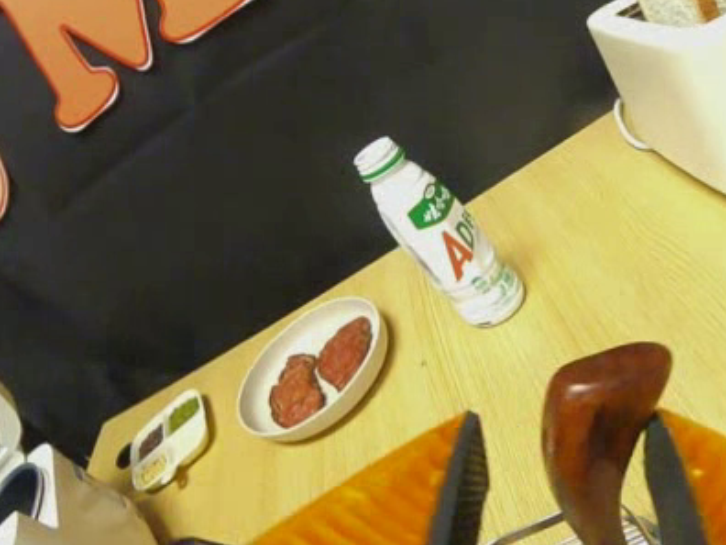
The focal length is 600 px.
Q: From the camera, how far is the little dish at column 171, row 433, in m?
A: 0.722 m.
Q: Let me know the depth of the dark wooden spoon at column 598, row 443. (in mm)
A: 118 mm.
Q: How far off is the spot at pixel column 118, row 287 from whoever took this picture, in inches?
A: 35.6 in.
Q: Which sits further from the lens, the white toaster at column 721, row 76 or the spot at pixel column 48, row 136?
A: The spot at pixel column 48, row 136.
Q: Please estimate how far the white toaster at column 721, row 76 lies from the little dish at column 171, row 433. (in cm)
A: 74.8 cm.
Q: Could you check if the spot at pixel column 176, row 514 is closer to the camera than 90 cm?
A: Yes.
